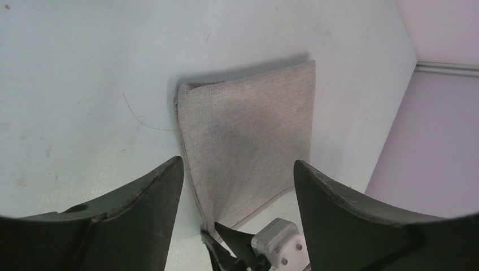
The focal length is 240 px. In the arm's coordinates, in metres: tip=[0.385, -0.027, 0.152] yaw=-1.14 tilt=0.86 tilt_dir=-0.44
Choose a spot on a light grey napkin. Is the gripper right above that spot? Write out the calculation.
Light grey napkin: at (245, 117)
Where the gripper would land: (147, 116)
Offset right in the picture ≈ 0.135 m
Offset up in the picture ≈ -0.028 m
Picture right, in the arm's axes = (cos(yaw), sin(yaw)) = (cos(-1.14), sin(-1.14)) = (0.418, -0.909)
Picture up, in the arm's axes = (-sin(yaw), cos(yaw)) = (0.909, 0.418)
Move = offset right × picture right + offset up × picture up = 0.135 × (0.418, -0.909) + (-0.028) × (0.909, 0.418) = (0.031, -0.134) m
Goal = tip + move = (0.385, -0.027) + (0.031, -0.134) = (0.416, -0.161) m
Length of the move = √(0.031² + (-0.134)²) = 0.138 m
Lined up (within 0.02 m)? 0.138 ≥ 0.02, so no
